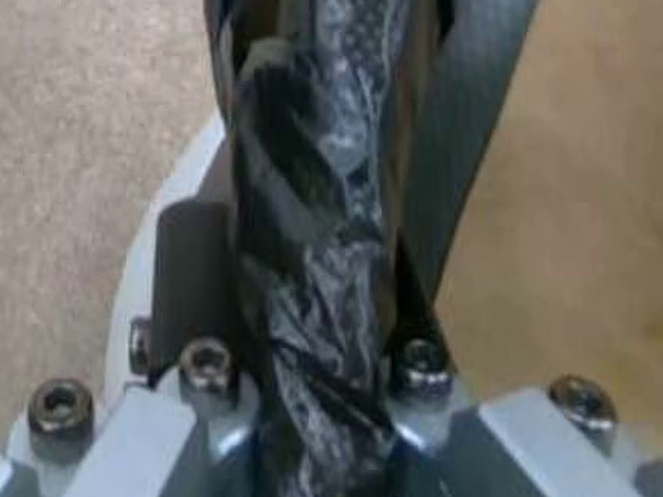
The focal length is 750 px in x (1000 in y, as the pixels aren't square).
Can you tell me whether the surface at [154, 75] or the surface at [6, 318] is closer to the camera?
surface at [6, 318]

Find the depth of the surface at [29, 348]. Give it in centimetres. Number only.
36.4

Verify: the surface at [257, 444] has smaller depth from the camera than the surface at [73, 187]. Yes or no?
yes

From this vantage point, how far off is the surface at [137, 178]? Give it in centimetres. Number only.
42.1

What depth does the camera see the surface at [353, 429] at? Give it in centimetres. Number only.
9.4

